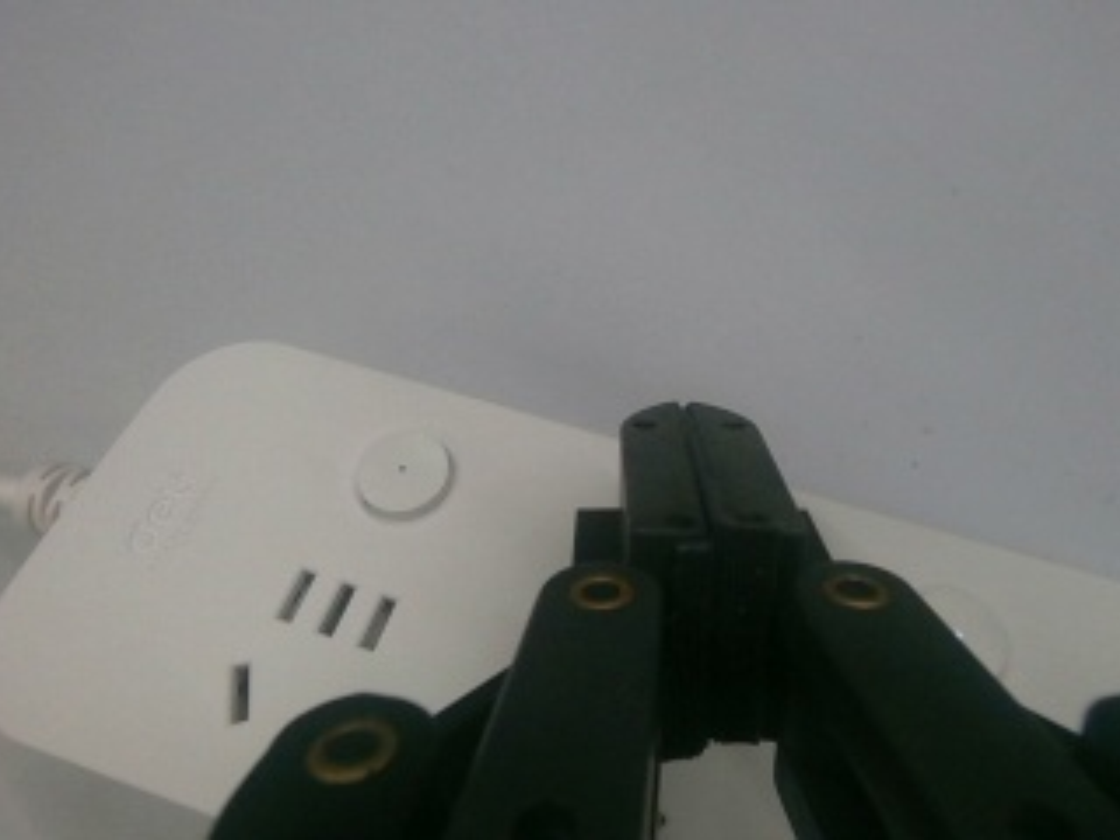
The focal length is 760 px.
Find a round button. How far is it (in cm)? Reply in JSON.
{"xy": [404, 474], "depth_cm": 11.6}
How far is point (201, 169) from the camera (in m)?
0.196
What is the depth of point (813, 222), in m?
0.192
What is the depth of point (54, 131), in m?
0.202
